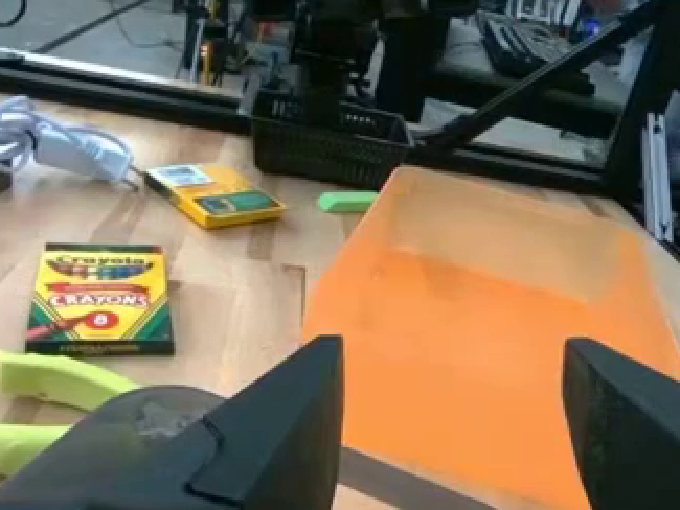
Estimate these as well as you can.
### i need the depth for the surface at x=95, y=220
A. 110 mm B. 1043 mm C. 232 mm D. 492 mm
D. 492 mm

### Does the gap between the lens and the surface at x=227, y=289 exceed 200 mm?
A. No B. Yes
B. Yes

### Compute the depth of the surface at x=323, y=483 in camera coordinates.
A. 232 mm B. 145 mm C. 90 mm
C. 90 mm

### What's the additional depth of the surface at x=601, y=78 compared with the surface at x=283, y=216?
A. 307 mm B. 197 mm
A. 307 mm

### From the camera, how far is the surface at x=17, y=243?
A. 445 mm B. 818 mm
A. 445 mm

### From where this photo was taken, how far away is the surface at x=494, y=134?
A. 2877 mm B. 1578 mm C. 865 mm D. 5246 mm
C. 865 mm

